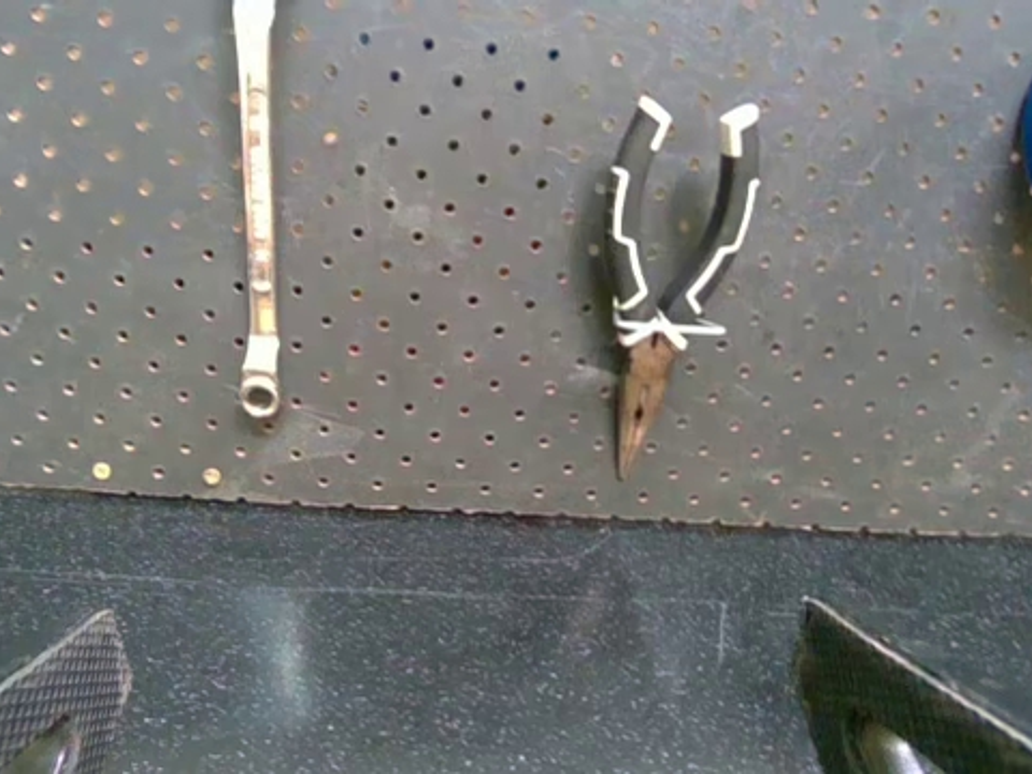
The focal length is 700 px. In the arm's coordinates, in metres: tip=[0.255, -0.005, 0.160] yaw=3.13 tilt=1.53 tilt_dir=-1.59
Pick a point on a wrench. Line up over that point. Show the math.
Wrench: at (261, 216)
Spot straight below the gripper: below the picture
Offset right in the picture ≈ -0.089 m
Offset up in the picture ≈ 0.215 m
Picture right, in the arm's axes = (cos(yaw), sin(yaw)) = (cos(3.13), sin(3.13)) = (-1.000, 0.012)
Picture up, in the arm's axes = (-sin(yaw), cos(yaw)) = (-0.012, -1.000)
Move = offset right × picture right + offset up × picture up = -0.089 × (-1.000, 0.012) + 0.215 × (-0.012, -1.000) = (0.086, -0.216) m
Target = tip + move = (0.255, -0.005) + (0.086, -0.216) = (0.341, -0.221) m
Distance to move = √(0.086² + (-0.216)²) = 0.232 m
Lined up before moving (within 0.02 m)? 0.232 ≥ 0.02, so no
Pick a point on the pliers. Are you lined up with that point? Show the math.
Pliers: at (643, 383)
Spot straight below the gripper: below the picture
Offset right in the picture ≈ 0.083 m
Offset up in the picture ≈ 0.213 m
Picture right, in the arm's axes = (cos(yaw), sin(yaw)) = (cos(3.13), sin(3.13)) = (-1.000, 0.012)
Picture up, in the arm's axes = (-sin(yaw), cos(yaw)) = (-0.012, -1.000)
Move = offset right × picture right + offset up × picture up = 0.083 × (-1.000, 0.012) + 0.213 × (-0.012, -1.000) = (-0.086, -0.212) m
Target = tip + move = (0.255, -0.005) + (-0.086, -0.212) = (0.169, -0.217) m
Distance to move = √((-0.086)² + (-0.212)²) = 0.229 m
Lined up (within 0.02 m)? 0.229 ≥ 0.02, so no
